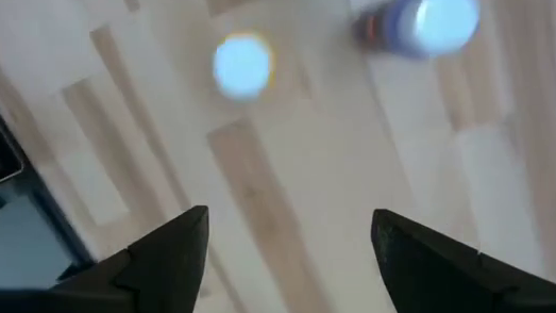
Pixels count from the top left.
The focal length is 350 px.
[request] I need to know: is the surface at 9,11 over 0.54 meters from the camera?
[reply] No.
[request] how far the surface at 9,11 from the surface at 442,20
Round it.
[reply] 0.28 meters.
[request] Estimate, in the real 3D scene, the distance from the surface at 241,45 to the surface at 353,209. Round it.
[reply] 0.18 meters.
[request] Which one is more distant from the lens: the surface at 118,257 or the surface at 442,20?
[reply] The surface at 442,20.
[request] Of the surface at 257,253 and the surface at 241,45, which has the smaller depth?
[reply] The surface at 241,45.
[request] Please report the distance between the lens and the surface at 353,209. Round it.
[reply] 0.29 meters.
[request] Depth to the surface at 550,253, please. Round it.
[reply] 0.30 meters.
